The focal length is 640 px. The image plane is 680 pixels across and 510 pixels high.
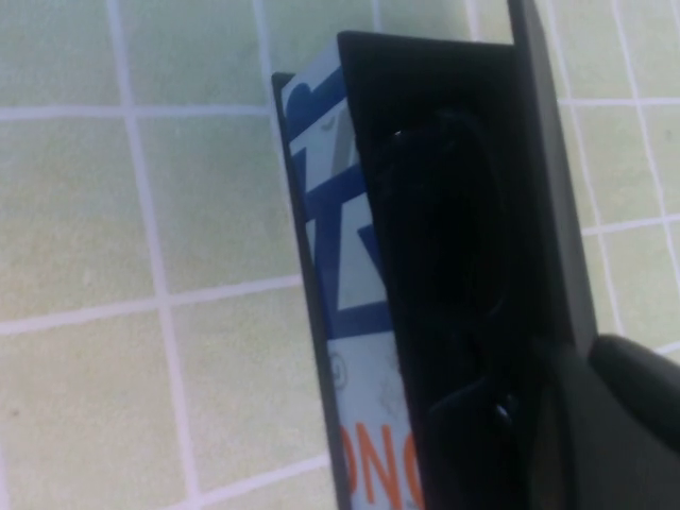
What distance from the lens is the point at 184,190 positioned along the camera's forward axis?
0.542ft

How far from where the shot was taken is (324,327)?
171mm

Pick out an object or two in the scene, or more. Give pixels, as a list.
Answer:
- glasses case (340, 320)

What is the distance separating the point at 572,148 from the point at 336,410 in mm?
137

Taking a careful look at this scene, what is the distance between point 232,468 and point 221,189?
71 millimetres

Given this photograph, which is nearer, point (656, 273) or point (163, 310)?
point (163, 310)

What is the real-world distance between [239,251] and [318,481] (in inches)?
2.49

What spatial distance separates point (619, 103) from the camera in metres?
0.255

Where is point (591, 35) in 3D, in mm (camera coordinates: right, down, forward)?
(100, -92, 256)

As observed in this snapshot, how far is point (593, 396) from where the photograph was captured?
0.092m

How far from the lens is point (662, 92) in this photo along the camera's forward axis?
0.883 ft

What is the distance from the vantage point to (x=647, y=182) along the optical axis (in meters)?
0.253

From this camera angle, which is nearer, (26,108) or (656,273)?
(26,108)

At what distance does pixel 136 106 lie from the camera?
16.3 cm

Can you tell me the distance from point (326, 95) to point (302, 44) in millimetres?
38

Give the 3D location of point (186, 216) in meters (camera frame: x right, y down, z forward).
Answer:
(-0.039, -0.013, 0.164)

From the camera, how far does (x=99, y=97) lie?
0.159m

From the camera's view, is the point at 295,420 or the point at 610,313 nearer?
the point at 295,420
